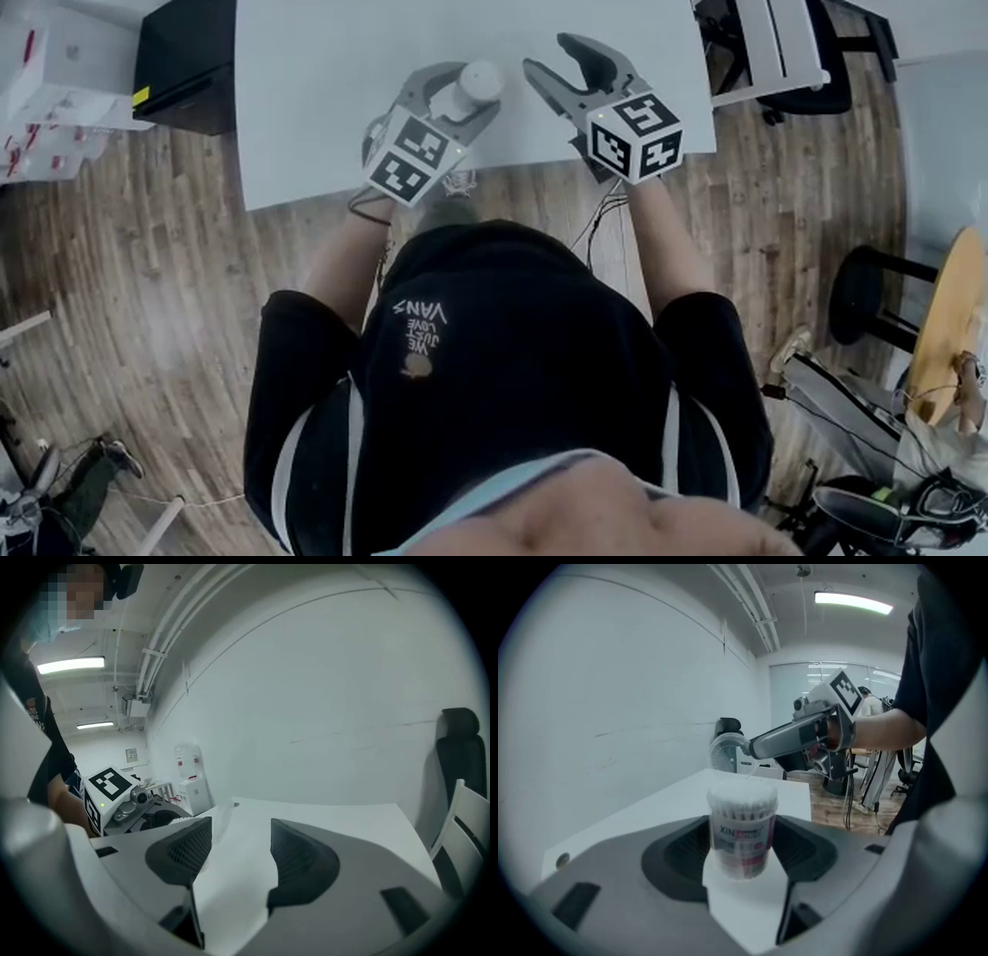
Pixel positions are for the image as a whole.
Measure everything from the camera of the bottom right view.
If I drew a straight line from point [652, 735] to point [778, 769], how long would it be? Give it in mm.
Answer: About 860 mm
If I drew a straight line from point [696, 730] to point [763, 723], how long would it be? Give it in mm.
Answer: About 1941 mm
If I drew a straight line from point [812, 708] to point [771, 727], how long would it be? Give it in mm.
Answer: About 2562 mm
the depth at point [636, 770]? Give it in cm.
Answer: About 54.5 cm
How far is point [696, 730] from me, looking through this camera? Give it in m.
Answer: About 0.956 m
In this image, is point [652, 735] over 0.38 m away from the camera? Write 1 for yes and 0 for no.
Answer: 1
